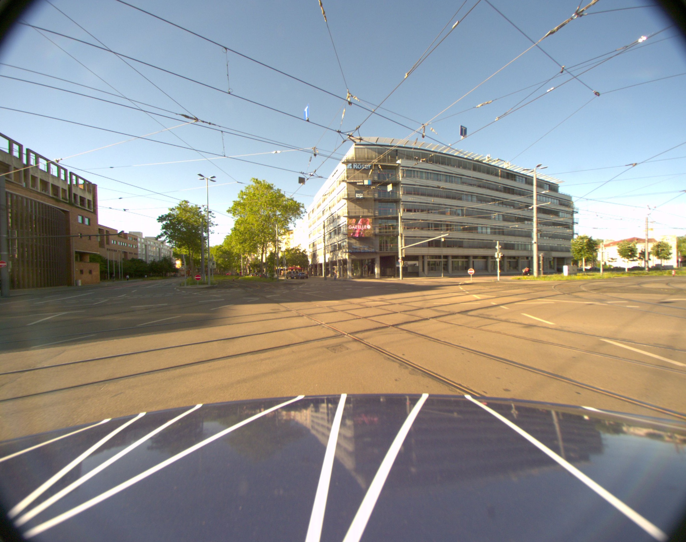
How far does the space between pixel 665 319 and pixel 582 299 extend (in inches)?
229

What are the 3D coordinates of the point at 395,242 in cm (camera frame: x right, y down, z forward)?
(999, -615, 4714)

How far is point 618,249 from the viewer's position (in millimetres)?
39440

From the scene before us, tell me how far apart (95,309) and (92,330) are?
6843 mm

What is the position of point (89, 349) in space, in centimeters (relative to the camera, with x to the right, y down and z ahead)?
(-597, 178, 565)

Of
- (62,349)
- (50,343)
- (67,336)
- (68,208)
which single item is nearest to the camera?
(62,349)

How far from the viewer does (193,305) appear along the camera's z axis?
516 inches

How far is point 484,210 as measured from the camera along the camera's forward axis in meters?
51.6

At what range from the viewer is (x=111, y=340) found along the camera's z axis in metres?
6.37

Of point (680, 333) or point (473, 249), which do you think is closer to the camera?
point (680, 333)

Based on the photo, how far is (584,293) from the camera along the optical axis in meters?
16.9

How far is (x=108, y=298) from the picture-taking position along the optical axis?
1791 cm

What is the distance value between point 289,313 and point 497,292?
54.3ft

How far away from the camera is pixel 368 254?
4426cm

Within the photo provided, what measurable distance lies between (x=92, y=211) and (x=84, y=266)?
1150cm

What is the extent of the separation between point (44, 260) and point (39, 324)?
37765mm

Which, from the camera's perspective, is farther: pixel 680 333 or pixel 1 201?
pixel 1 201

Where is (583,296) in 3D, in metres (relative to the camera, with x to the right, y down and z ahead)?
(14.99, 1.41, 15.12)

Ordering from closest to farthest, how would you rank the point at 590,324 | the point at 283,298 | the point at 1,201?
1. the point at 590,324
2. the point at 283,298
3. the point at 1,201

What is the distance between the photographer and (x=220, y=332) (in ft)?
23.1

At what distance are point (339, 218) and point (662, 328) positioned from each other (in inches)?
1782

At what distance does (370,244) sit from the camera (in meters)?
44.8
